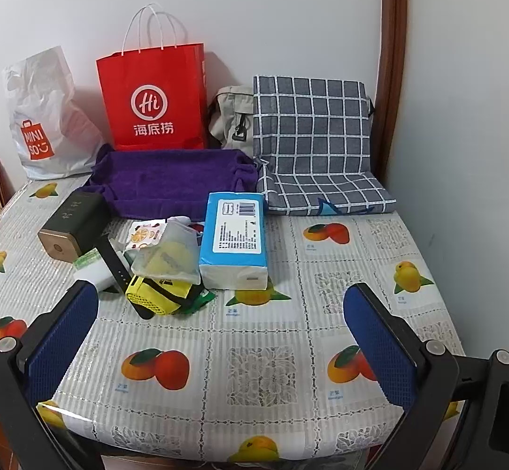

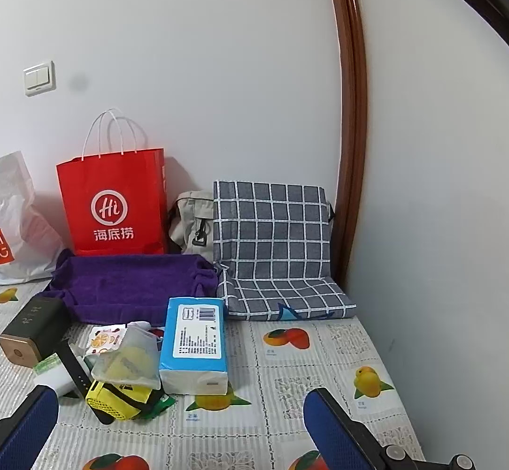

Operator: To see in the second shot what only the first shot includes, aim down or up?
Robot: Down.
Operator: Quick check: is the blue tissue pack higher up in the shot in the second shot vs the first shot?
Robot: No.
